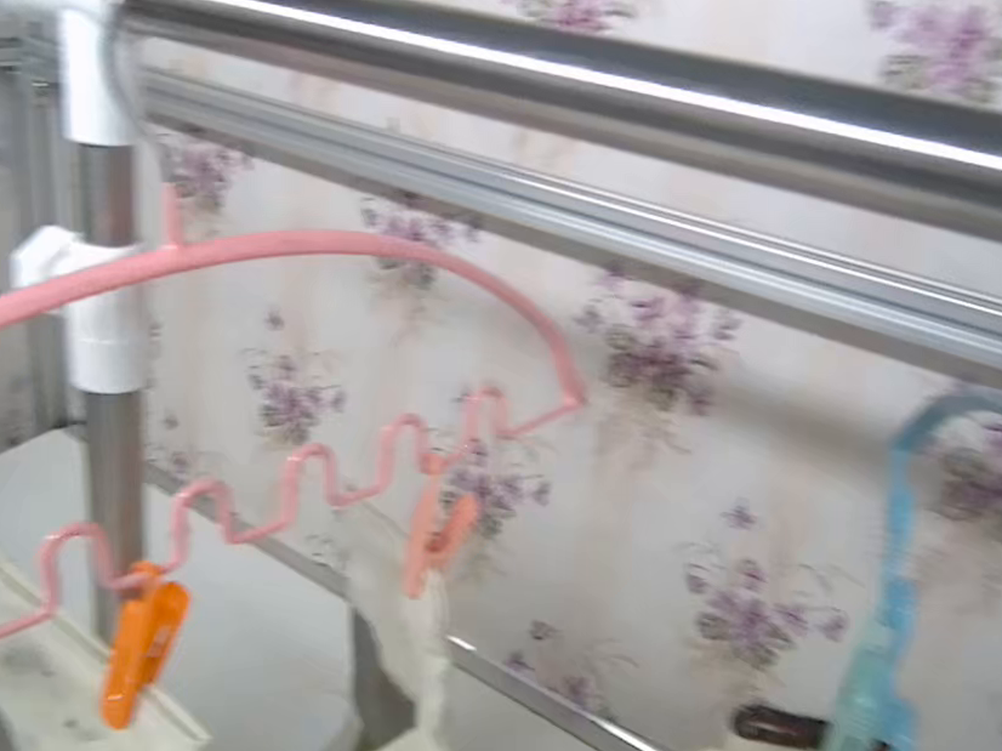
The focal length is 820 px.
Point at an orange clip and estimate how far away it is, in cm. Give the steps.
Pixel: (155, 610)
Opposite edges: (119, 730), (161, 584)
Size in pixels = sqrt((161 - 119)**2 + (730 - 584)**2) = 152 px
Actual size ~ 6.1 cm
Depth = focal length * actual size / size in pixels = 820 * 6.1 / 152 = 32.9 cm
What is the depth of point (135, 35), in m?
0.24
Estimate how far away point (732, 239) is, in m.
0.50
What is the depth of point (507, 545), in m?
0.71
